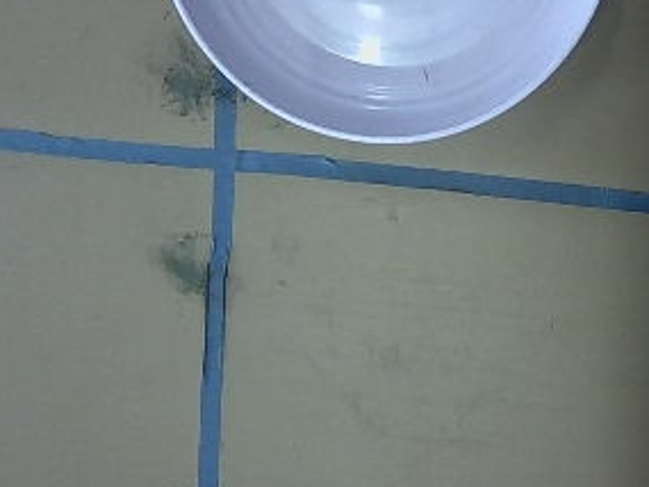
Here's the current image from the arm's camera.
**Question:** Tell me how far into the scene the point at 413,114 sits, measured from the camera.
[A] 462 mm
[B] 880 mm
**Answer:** A

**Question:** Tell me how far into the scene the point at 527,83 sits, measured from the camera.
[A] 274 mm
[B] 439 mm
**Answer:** B

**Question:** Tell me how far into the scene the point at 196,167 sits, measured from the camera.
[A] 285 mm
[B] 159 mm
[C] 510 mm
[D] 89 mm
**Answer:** C

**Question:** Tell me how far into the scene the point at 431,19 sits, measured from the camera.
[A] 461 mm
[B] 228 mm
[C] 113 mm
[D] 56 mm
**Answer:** A

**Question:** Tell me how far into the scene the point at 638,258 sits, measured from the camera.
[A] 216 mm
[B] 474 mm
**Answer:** B

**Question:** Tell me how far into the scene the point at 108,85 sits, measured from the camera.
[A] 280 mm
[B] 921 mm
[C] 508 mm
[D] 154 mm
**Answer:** C

